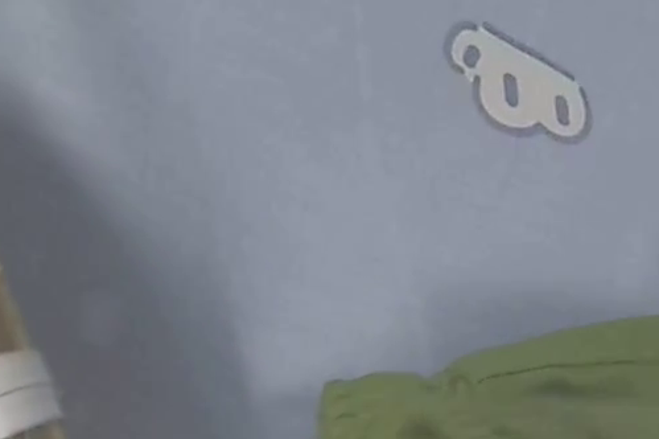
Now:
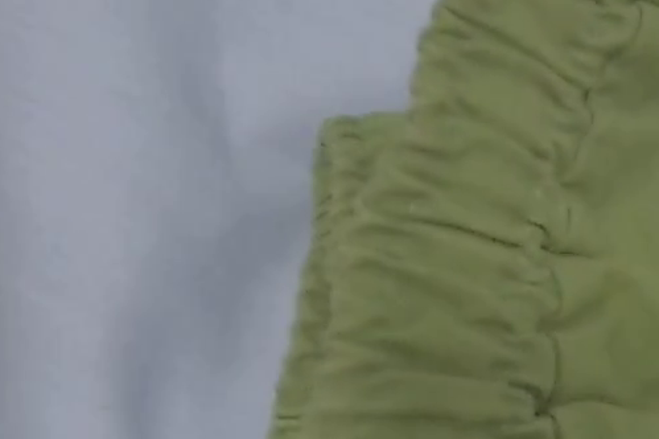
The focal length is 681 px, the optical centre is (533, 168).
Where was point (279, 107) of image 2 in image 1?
[281, 373]
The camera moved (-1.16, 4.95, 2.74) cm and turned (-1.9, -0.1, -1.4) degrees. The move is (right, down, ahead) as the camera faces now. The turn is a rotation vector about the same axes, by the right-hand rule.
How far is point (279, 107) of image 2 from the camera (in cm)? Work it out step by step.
Match in image 1: (281, 373)
Lens distortion: too large to triangulate
Depth ≈ 11.5 cm
